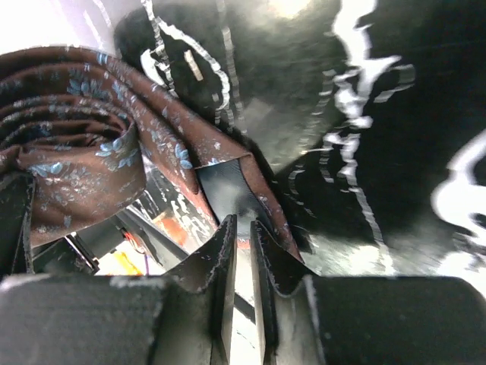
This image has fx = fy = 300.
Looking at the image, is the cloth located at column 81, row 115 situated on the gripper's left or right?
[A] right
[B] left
B
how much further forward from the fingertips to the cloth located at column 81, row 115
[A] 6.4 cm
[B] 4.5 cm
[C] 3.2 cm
B
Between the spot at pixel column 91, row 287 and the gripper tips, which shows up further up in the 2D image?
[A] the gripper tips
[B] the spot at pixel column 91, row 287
A
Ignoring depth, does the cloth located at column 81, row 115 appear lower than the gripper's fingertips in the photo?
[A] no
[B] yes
A
